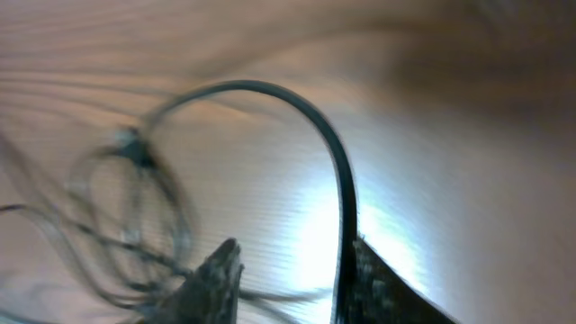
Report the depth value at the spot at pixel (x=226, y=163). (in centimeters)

20.0 centimeters.

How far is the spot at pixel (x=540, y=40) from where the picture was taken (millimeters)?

119 millimeters.

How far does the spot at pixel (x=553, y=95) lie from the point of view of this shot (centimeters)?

12.1 centimeters.

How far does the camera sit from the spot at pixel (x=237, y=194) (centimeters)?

20.2 centimeters.

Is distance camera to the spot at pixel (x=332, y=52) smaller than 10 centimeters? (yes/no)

No.

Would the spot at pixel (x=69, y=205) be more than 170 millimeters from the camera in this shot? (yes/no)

Yes.

